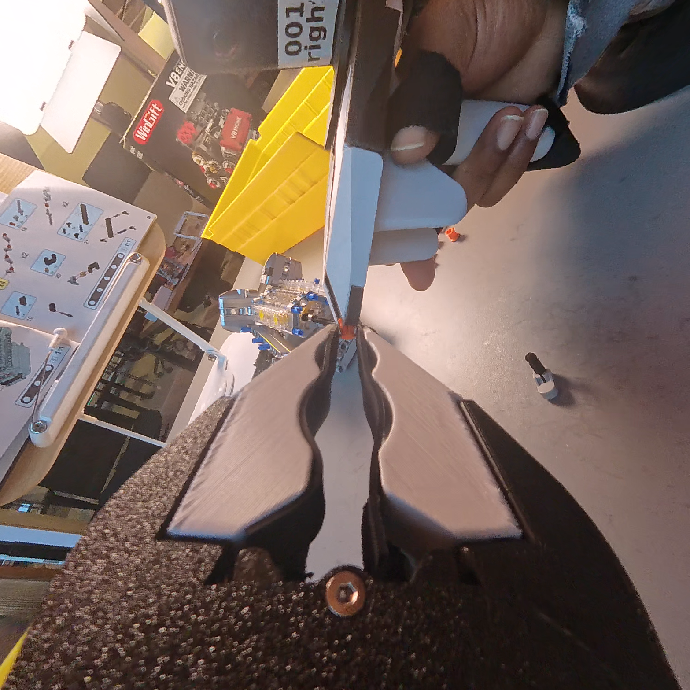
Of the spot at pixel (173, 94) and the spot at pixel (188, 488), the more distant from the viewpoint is the spot at pixel (173, 94).
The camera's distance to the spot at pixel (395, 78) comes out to 15.2cm.
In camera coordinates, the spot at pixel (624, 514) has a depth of 12.4cm.
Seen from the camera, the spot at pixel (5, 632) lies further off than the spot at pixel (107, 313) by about 133.5cm.
